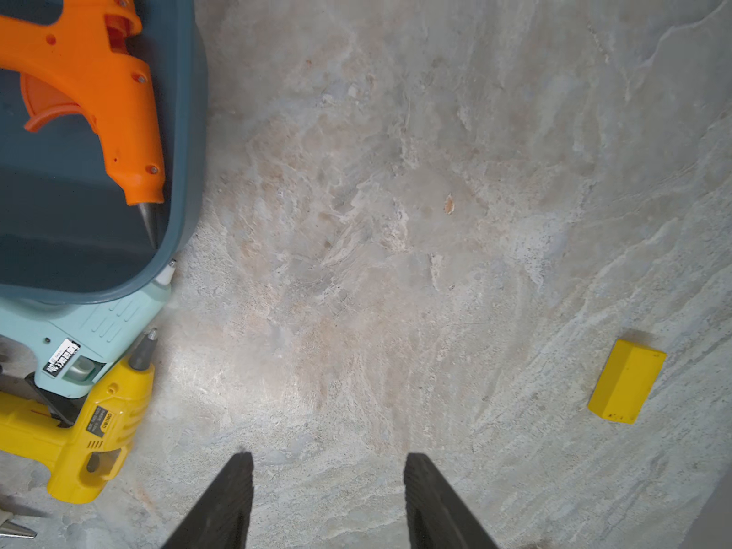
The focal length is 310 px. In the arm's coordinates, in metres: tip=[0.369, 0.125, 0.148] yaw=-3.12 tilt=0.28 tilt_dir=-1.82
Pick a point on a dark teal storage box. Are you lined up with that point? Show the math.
Dark teal storage box: pixel (19, 222)
Where the gripper would land: (316, 326)
Gap right in the picture ≈ -0.191 m
Gap up in the picture ≈ 0.069 m
Picture right, in the arm's axes = (cos(yaw), sin(yaw)) = (cos(-3.12), sin(-3.12)) = (-1.000, -0.022)
Picture up, in the arm's axes = (-sin(yaw), cos(yaw)) = (0.022, -1.000)
Move = gap right * picture right + gap up * picture up = -0.191 * (-1.000, -0.022) + 0.069 * (0.022, -1.000) = (0.193, -0.065) m
New position = tip + move = (0.369, 0.125) + (0.193, -0.065) = (0.562, 0.060) m
Distance to move = sqrt(0.193^2 + (-0.065)^2) = 0.204 m
Lined up (within 0.02 m)? 0.204 >= 0.02, so no
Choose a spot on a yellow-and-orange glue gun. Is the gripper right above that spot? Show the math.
Yellow-and-orange glue gun: pixel (7, 422)
Where the gripper would land: (316, 326)
Gap right in the picture ≈ -0.211 m
Gap up in the picture ≈ -0.054 m
Picture right, in the arm's axes = (cos(yaw), sin(yaw)) = (cos(-3.12), sin(-3.12)) = (-1.000, -0.022)
Picture up, in the arm's axes = (-sin(yaw), cos(yaw)) = (0.022, -1.000)
Move = gap right * picture right + gap up * picture up = -0.211 * (-1.000, -0.022) + (-0.054) * (0.022, -1.000) = (0.210, 0.059) m
New position = tip + move = (0.369, 0.125) + (0.210, 0.059) = (0.579, 0.184) m
Distance to move = sqrt(0.210^2 + 0.059^2) = 0.218 m
Lined up (within 0.02 m)? 0.218 >= 0.02, so no
